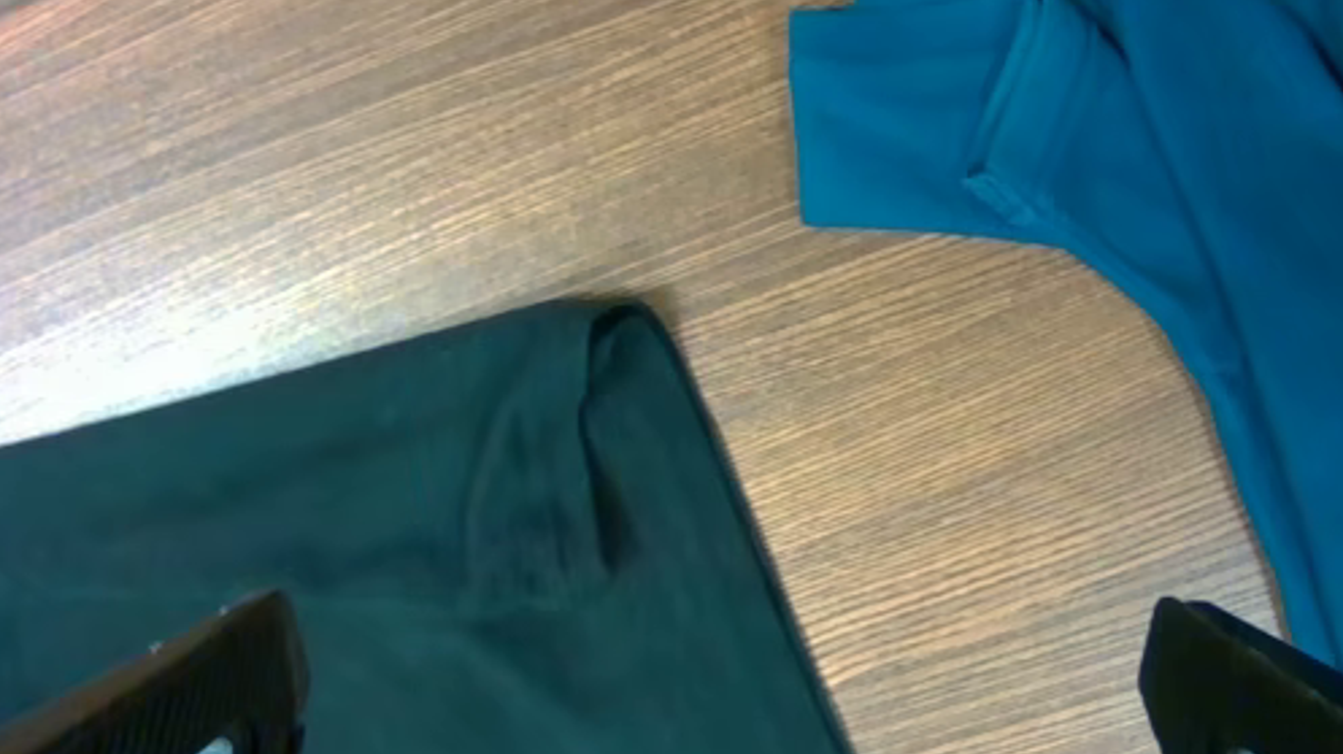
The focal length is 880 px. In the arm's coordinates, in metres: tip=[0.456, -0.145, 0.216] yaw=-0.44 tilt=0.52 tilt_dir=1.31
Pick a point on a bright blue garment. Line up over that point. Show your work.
Bright blue garment: at (1217, 58)
Going straight down, the gripper lands at: (808, 466)
Error right in the picture ≈ 0.141 m
Error up in the picture ≈ 0.143 m
Picture right, in the arm's axes = (cos(yaw), sin(yaw)) = (cos(-0.44), sin(-0.44)) = (0.905, -0.426)
Picture up, in the arm's axes = (-sin(yaw), cos(yaw)) = (0.426, 0.905)
Move = error right × picture right + error up × picture up = 0.141 × (0.905, -0.426) + 0.143 × (0.426, 0.905) = (0.189, 0.069) m
Target = tip + move = (0.456, -0.145) + (0.189, 0.069) = (0.645, -0.076) m
Length of the move = √(0.189² + 0.069²) = 0.201 m
Lined up to begin with (within 0.02 m)? 0.201 ≥ 0.02, so no
